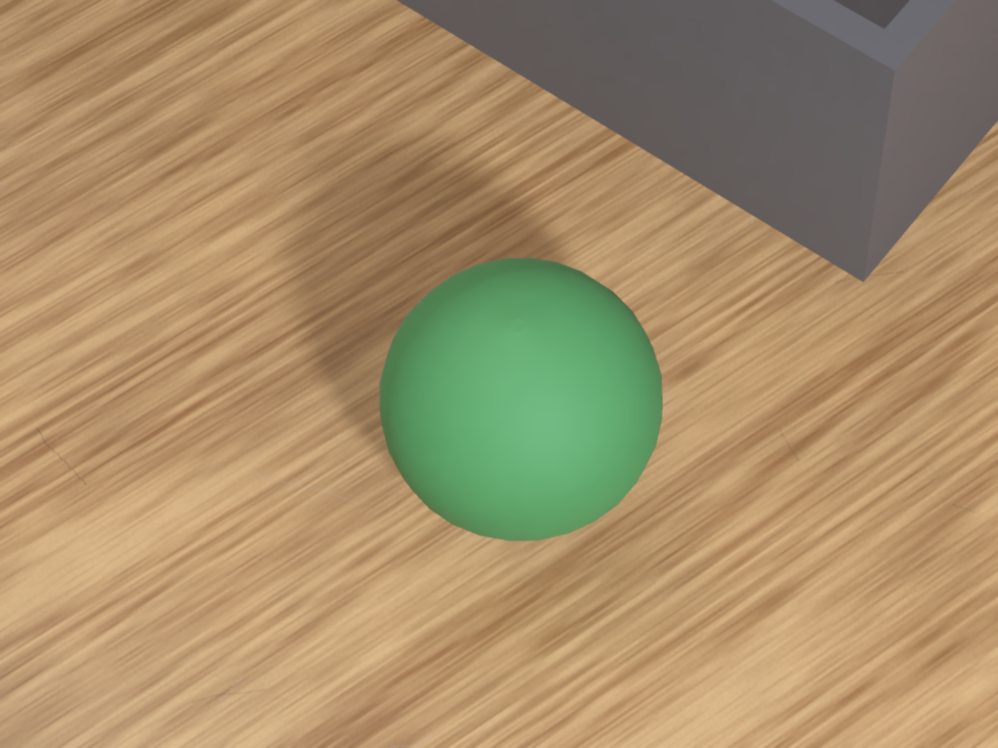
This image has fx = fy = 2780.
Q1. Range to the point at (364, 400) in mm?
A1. 591 millimeters

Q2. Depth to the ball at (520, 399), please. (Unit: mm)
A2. 529 millimeters

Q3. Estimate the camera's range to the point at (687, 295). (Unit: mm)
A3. 602 millimeters

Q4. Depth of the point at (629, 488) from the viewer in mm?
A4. 551 millimeters

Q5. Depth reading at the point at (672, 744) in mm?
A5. 549 millimeters

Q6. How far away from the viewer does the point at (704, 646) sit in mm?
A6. 559 millimeters

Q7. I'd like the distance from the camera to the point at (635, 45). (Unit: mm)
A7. 591 millimeters

